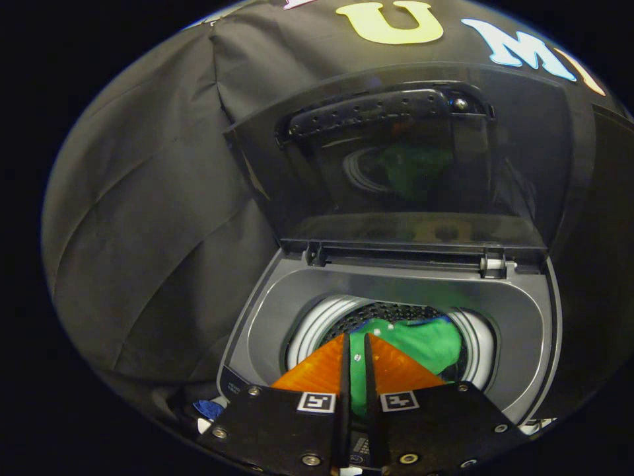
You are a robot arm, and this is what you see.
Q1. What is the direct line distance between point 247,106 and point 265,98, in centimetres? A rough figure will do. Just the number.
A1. 6

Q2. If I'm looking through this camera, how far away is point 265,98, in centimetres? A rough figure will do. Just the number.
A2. 52

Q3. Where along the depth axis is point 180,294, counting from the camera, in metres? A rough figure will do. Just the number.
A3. 0.51

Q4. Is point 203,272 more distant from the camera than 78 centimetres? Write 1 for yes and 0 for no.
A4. 0

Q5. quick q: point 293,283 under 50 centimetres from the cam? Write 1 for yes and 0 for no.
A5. 1

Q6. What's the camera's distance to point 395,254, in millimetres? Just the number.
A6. 280

